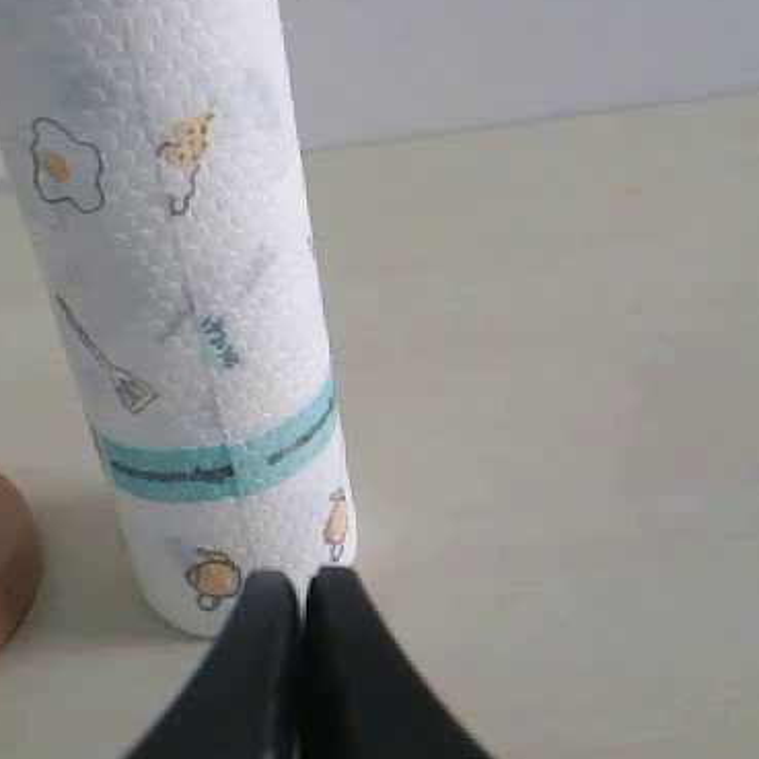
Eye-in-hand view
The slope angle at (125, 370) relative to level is 90°.
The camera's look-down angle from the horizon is 35°.
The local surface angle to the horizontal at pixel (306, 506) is 90°.
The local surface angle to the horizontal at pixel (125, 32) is 89°.
